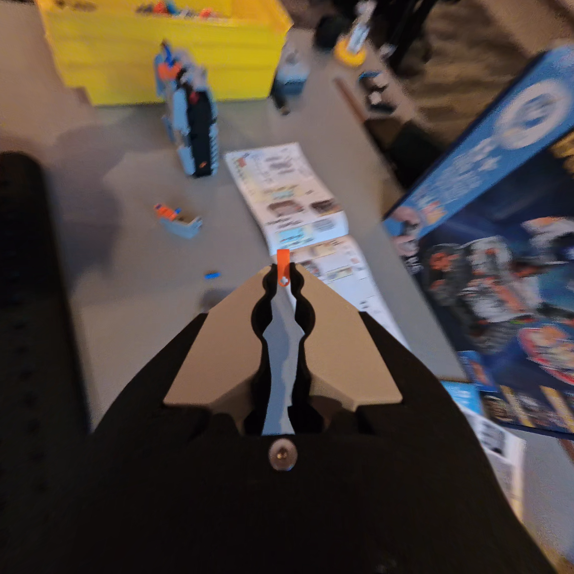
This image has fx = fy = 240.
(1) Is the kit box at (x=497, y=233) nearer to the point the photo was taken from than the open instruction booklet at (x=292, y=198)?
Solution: yes
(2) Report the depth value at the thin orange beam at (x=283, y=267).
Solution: 14.6 cm
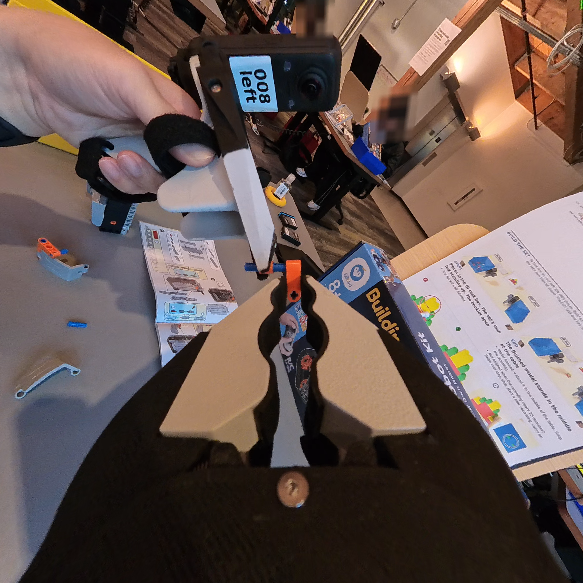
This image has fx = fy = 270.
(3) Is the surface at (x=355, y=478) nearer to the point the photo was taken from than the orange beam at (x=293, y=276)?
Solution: yes
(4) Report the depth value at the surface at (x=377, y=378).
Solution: 7.5 cm
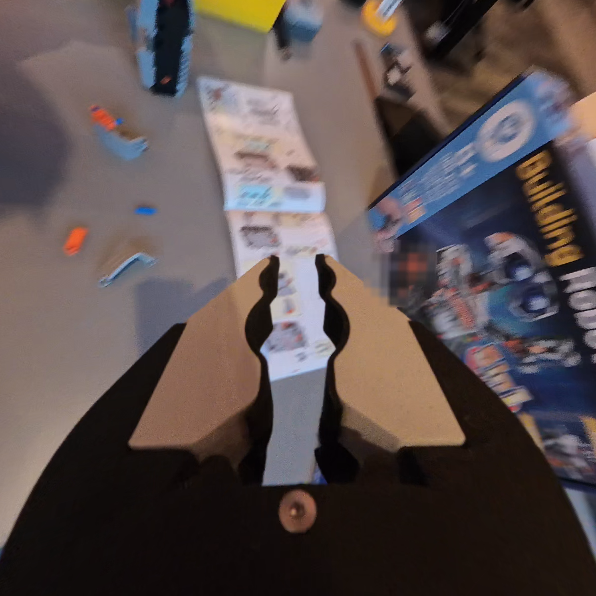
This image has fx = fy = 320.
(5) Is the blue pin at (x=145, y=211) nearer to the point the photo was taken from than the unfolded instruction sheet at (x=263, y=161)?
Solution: yes
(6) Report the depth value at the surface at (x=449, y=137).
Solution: 31.9 cm
